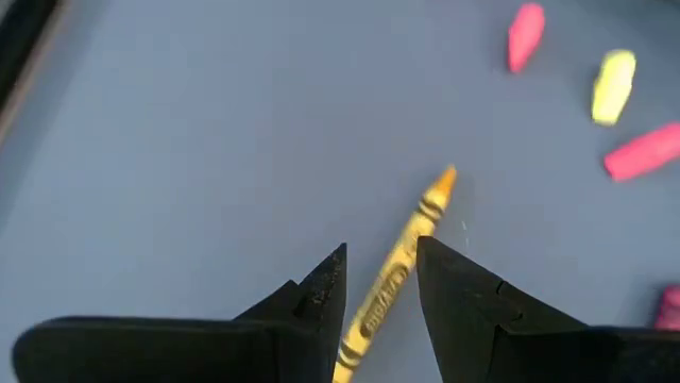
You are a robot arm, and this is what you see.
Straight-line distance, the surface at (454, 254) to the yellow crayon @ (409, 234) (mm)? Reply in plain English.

Roughly 41 mm in a straight line.

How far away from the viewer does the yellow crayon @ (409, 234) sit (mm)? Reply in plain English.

132 mm, roughly.

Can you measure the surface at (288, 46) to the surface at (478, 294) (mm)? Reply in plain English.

Around 138 mm.

